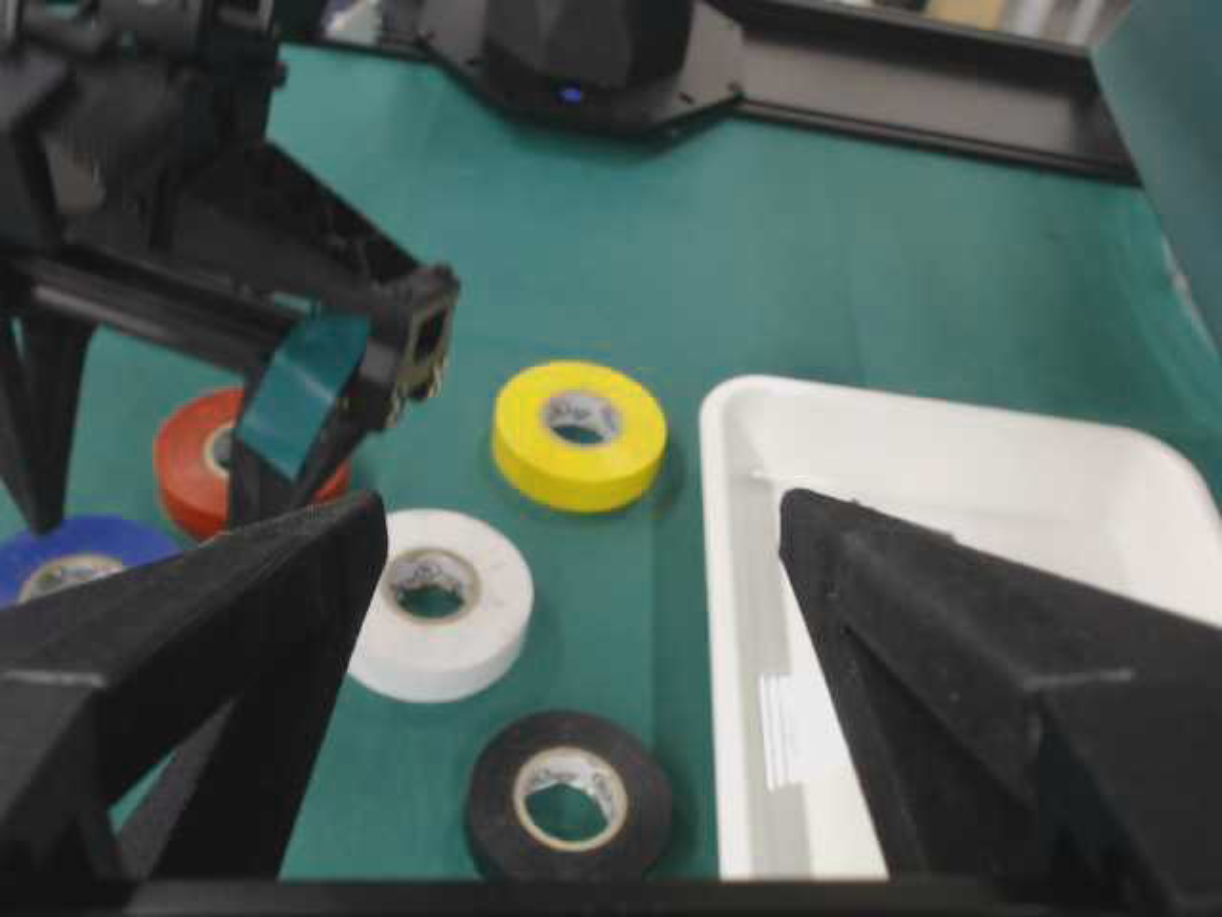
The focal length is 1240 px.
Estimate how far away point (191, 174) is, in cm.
29.8
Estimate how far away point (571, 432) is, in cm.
53.1
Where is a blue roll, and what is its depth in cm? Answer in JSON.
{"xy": [86, 549], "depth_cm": 43.1}
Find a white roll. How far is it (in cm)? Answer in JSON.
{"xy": [409, 658], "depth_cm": 41.7}
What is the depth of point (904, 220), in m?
0.711
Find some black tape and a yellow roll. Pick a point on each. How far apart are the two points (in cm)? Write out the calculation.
Black tape: pixel (506, 851), depth: about 37.4 cm
Yellow roll: pixel (579, 434), depth: about 53.2 cm
Gap across the image: about 13.2 cm
Depth gap = 53.2 - 37.4 = 15.8 cm
Distance = sqrt(gap across the image^2 + depth gap^2) = sqrt(13.2^2 + 15.8^2) = 20.6 cm
